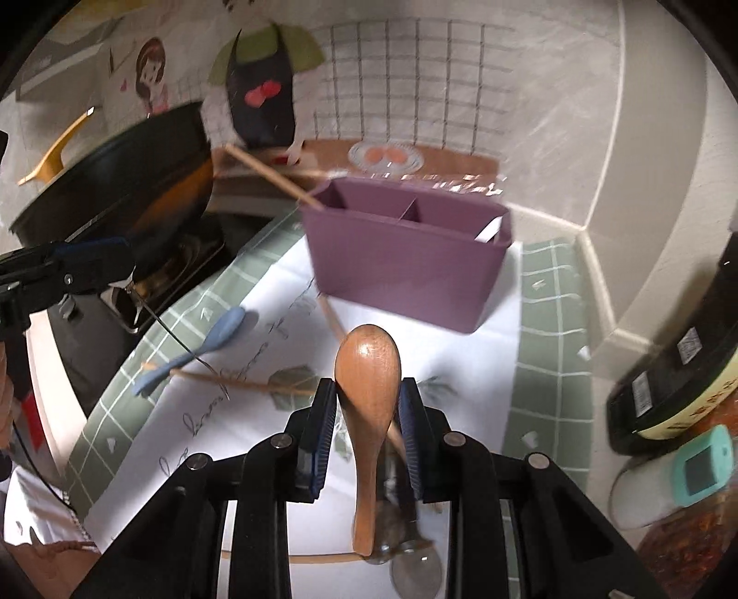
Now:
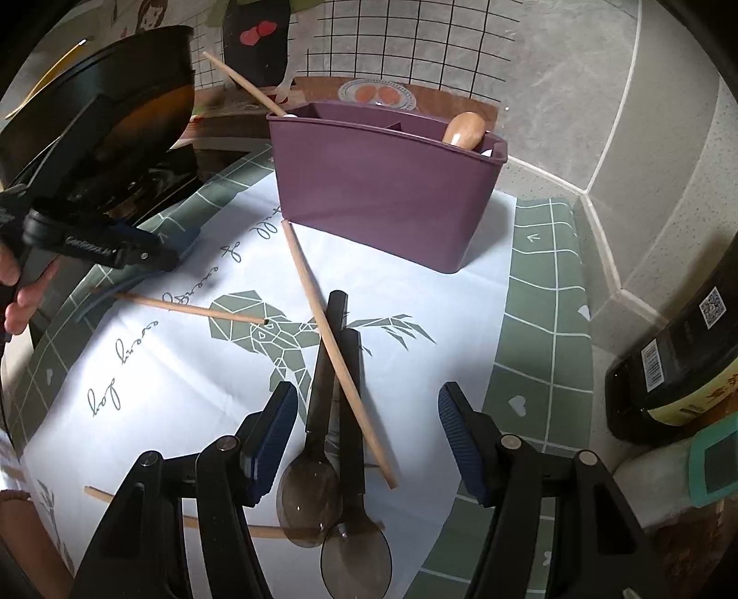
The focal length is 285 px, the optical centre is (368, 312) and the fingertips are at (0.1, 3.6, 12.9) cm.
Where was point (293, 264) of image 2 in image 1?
[335, 339]
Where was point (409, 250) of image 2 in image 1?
[434, 316]
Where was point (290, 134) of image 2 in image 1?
[322, 225]
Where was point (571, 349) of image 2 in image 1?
[574, 386]
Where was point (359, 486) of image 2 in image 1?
[414, 515]
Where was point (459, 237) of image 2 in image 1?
[475, 306]
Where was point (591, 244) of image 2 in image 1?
[590, 282]
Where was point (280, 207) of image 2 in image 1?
[314, 281]
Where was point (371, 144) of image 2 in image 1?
[398, 237]
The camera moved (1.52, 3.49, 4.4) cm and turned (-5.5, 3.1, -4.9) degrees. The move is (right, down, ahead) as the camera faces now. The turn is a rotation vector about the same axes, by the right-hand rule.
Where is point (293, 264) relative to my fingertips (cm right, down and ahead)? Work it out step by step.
Match in image 1: (335, 339)
Lens distortion: small
Corrected for the turn = (335, 339) rotated by (5.5, -3.1, 4.9) degrees = (318, 308)
Parallax in y = 308 - 264 = 44 px
Pixels from centre = 308 - 312 = -4 px
Depth = (focal length * move down - pixels from centre * move ahead) / parallax = (285 * 3.49 - (-4) * 4.4) / 44 = (994.65 - (-17.6)) / 44 = 1012.25 / 44 = 23.0 cm
Right of the camera ≈ -6.3 cm
Down from the camera ≈ -4.0 cm
Offset = (right, down, depth) - fingertips = (-6.3, -4.0, 23.0) - (0.1, 3.6, 12.9) = (-6.4, -7.6, 10.1) cm
Between the fingers? no
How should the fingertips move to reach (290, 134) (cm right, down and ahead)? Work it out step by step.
Match in image 1: (322, 225)
Lens distortion: too large to triangulate
Depth by eye ≈ 18.4 cm
Right of the camera ≈ -6.0 cm
Down from the camera ≈ -13.9 cm
Offset = (right, down, depth) - fingertips = (-6.0, -13.9, 18.4) - (0.1, 3.6, 12.9) = (-6.1, -17.5, 5.5) cm
Between the fingers? no
